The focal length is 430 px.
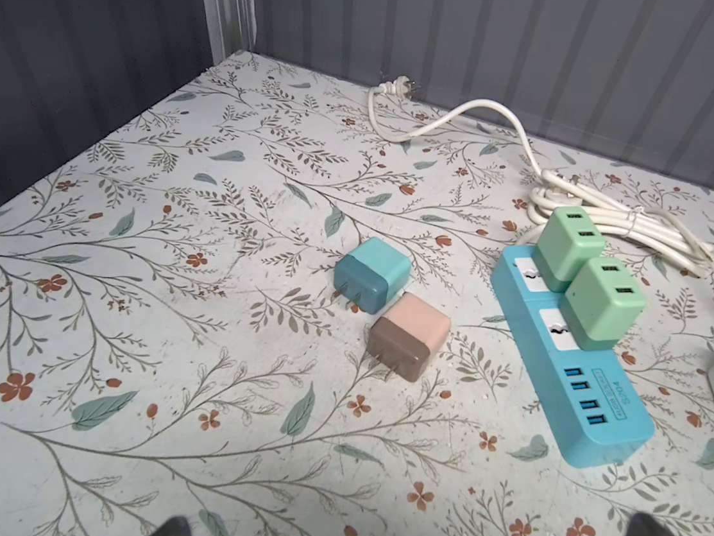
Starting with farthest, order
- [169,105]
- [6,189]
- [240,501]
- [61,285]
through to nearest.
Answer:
[169,105] → [6,189] → [61,285] → [240,501]

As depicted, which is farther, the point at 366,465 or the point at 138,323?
the point at 138,323

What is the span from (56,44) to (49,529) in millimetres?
382

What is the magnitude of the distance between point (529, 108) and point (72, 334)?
1.770 feet

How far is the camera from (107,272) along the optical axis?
0.332 m

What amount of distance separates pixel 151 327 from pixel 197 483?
10.8cm

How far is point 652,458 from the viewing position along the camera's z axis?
254 millimetres

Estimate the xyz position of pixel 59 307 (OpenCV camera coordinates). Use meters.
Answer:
(-0.192, 0.026, 0.309)

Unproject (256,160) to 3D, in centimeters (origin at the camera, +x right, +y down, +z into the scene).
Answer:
(-9.3, -9.7, 44.3)

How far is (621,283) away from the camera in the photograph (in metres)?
0.252

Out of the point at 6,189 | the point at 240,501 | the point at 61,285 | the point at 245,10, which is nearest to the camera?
the point at 240,501

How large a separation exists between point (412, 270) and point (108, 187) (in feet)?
0.865

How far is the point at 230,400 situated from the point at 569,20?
51.5 centimetres

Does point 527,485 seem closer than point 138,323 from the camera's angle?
Yes

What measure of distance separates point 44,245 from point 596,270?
0.387 metres

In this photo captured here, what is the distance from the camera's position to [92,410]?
10.32 inches

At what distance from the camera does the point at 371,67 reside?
61.0 centimetres

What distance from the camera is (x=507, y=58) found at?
1.752 feet

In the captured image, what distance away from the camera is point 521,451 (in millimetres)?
254

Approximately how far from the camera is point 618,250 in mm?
394

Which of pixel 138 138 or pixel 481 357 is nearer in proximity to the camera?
pixel 481 357

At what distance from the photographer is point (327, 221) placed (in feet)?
1.278

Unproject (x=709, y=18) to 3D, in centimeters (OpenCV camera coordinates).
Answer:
(37.7, -24.8, 43.2)
